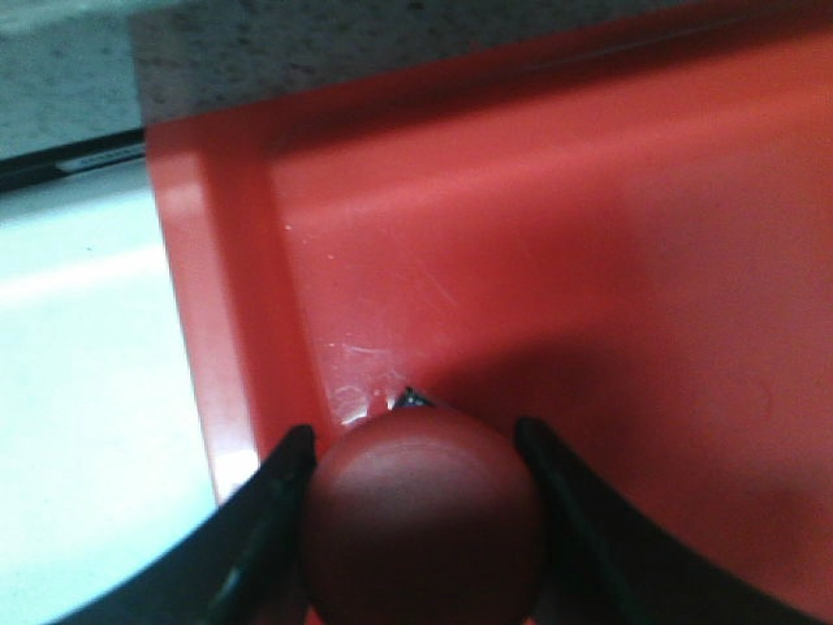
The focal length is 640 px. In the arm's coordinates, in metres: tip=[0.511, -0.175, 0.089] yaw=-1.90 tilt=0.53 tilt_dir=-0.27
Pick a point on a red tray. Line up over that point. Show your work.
Red tray: at (560, 231)
Where the gripper would land: (428, 473)
Gap right in the image ≈ 0.036 m
Gap up in the image ≈ 0.061 m
Image right, in the arm's axes = (cos(yaw), sin(yaw)) = (cos(-1.90), sin(-1.90)) = (-0.323, -0.946)
Image up, in the arm's axes = (-sin(yaw), cos(yaw)) = (0.946, -0.323)
Move = gap right × image right + gap up × image up = 0.036 × (-0.323, -0.946) + 0.061 × (0.946, -0.323) = (0.046, -0.054) m
New position = tip + move = (0.511, -0.175) + (0.046, -0.054) = (0.557, -0.229) m
Distance to move = √(0.046² + (-0.054)²) = 0.071 m
Lined up already (within 0.02 m)? 0.071 ≥ 0.02, so no
